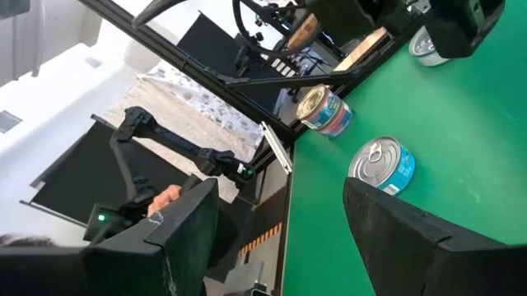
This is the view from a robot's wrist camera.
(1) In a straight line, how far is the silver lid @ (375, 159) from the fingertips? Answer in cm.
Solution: It measures 29.2 centimetres.
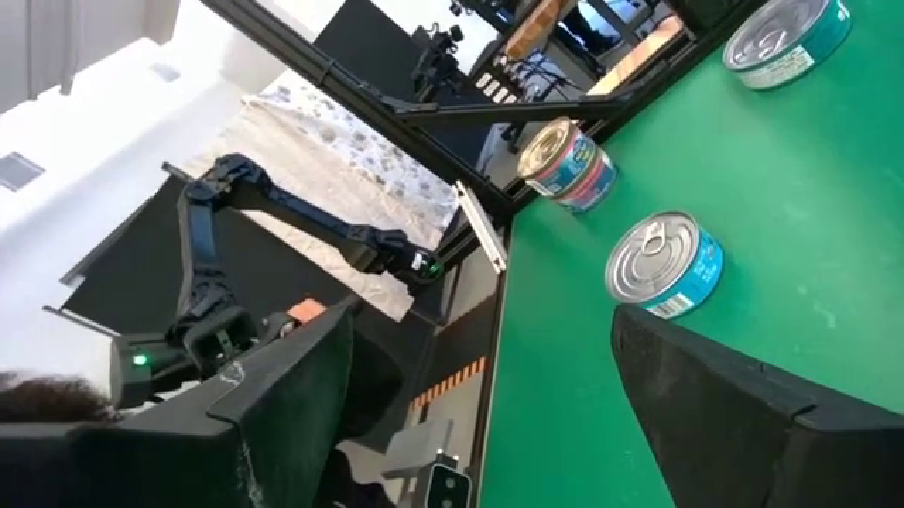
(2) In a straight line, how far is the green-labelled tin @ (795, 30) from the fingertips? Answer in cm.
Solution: It measures 42.1 centimetres.
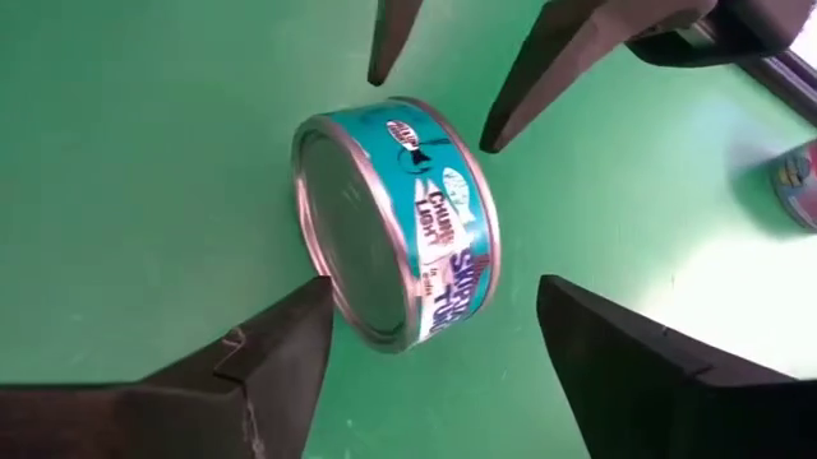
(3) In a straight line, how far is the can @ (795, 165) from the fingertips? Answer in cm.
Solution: It measures 42.5 centimetres.
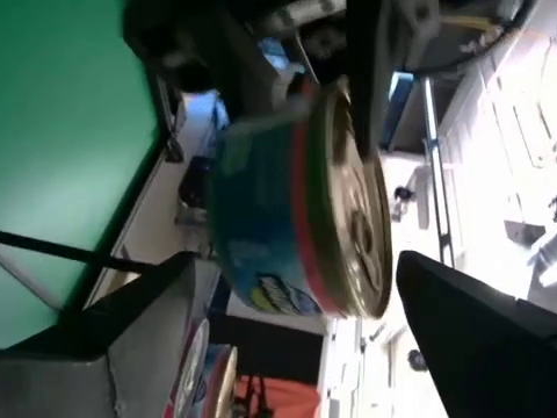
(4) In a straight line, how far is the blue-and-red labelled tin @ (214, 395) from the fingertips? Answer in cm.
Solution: It measures 30.3 centimetres.
